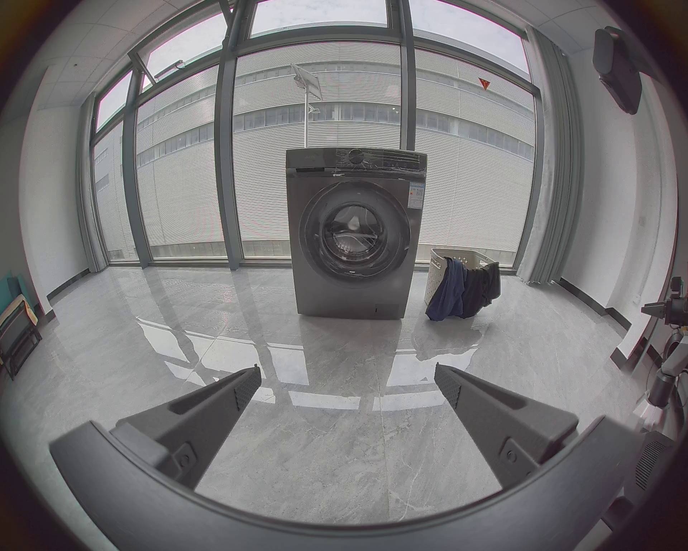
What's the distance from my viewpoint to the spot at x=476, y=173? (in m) I'd say 1.31 metres.
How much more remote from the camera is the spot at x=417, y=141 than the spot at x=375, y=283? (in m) 0.34 metres farther.
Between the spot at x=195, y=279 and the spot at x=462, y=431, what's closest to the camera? I'd say the spot at x=462, y=431.
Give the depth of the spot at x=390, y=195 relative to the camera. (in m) Close to 0.72 metres.
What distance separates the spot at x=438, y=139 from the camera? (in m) It's about 1.22 metres away.
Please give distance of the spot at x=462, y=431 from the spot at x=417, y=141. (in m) It comes to 1.80 metres.
